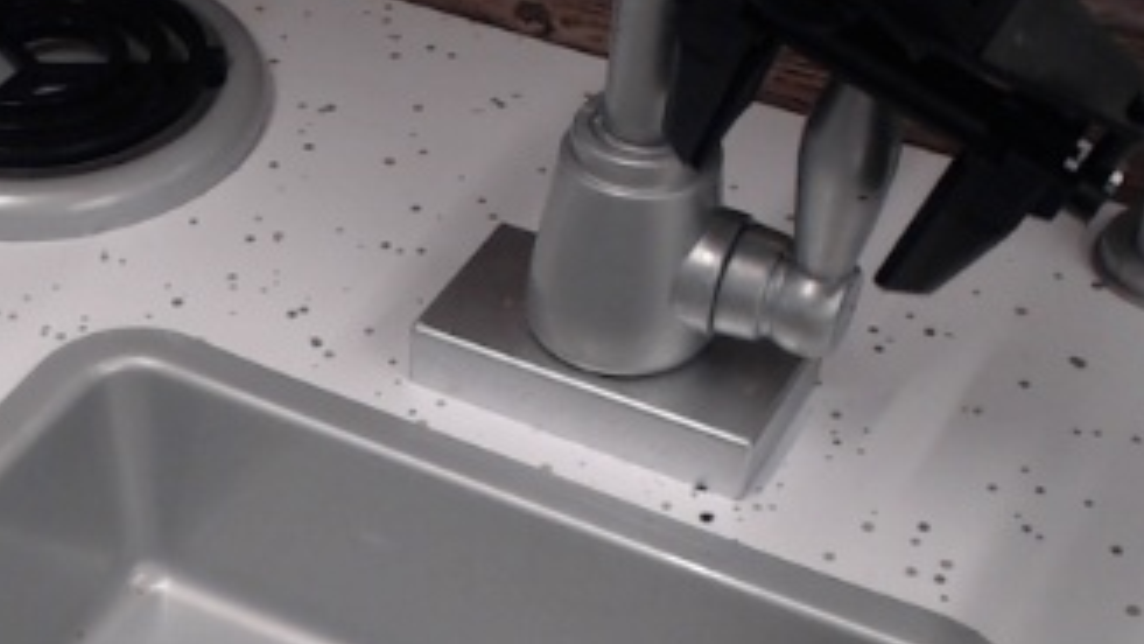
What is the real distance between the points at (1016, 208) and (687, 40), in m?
0.074
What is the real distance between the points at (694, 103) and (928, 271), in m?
0.061
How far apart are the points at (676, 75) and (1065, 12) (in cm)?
7.7
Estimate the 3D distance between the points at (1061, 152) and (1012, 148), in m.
0.009
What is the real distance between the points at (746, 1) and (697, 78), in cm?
2.1
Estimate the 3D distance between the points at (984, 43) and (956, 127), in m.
0.027
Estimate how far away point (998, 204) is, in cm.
42.3
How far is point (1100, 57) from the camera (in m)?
0.409
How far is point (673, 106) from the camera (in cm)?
45.1
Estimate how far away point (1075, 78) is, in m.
0.405
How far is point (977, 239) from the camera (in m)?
0.433
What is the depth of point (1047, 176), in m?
0.413
